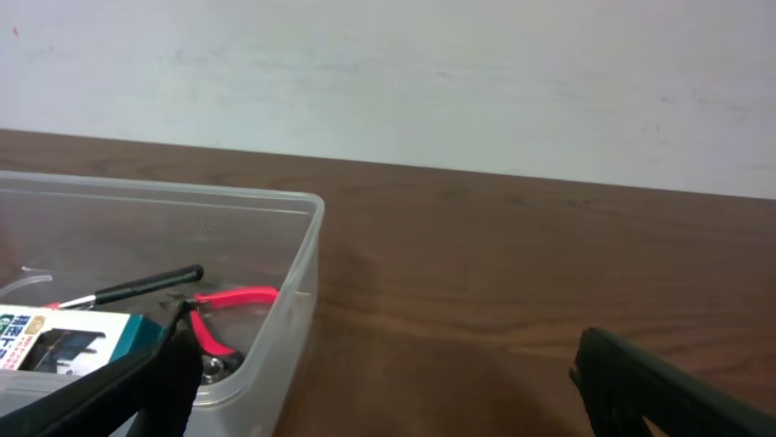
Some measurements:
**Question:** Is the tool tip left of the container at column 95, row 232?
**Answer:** No.

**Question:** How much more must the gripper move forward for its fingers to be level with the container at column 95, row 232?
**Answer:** Around 241 mm to go.

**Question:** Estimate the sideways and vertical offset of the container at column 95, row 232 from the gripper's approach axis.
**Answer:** It's 263 mm to the left and 88 mm down.

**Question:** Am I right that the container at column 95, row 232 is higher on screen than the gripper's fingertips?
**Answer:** Yes.

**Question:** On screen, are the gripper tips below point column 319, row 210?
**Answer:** Yes.

